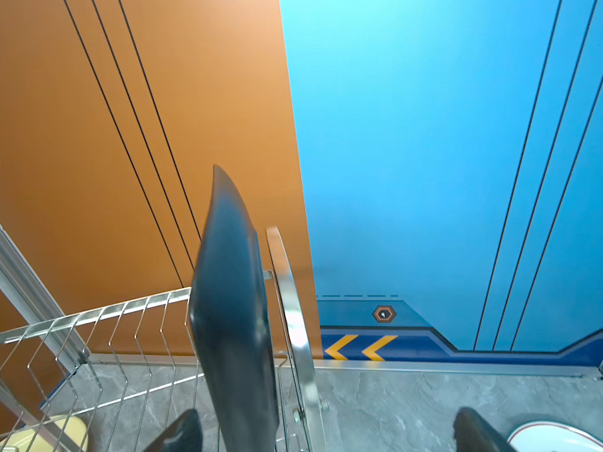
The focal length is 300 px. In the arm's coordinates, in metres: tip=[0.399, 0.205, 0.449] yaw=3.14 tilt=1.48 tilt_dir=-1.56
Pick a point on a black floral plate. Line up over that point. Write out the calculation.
Black floral plate: at (231, 346)
Going straight down, the gripper lands: below the image
Gap right in the image ~ -0.037 m
Gap up in the image ~ 0.029 m
Image right, in the arm's axes = (cos(yaw), sin(yaw)) = (cos(3.14), sin(3.14)) = (-1.000, 0.002)
Image up, in the arm's axes = (-sin(yaw), cos(yaw)) = (-0.002, -1.000)
Move = gap right * image right + gap up * image up = -0.037 * (-1.000, 0.002) + 0.029 * (-0.002, -1.000) = (0.037, -0.029) m
Goal = tip + move = (0.399, 0.205) + (0.037, -0.029) = (0.436, 0.176) m
Length of the move = sqrt(0.037**2 + (-0.029)**2) = 0.047 m
Lined up before the move (within 0.02 m)? 0.047 >= 0.02, so no
